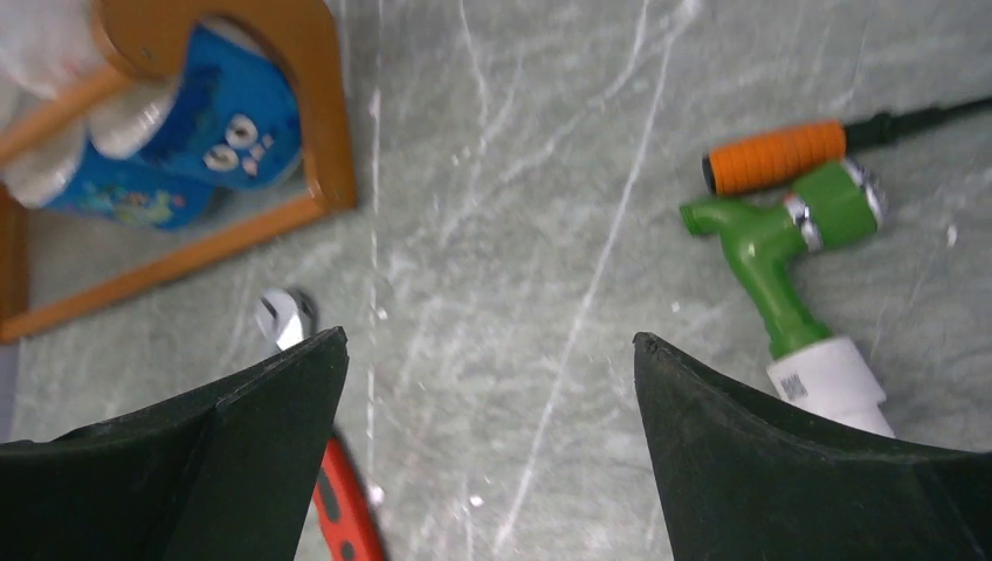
If you stood in front of the camera looking at it, would the green tap be on your right? No.
Does hugging the left side of the frame give less or more clearance from the green tap than hugging the right side? More.
Does moving the orange grip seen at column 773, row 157 to the image centre require increasing its x-coordinate? No.
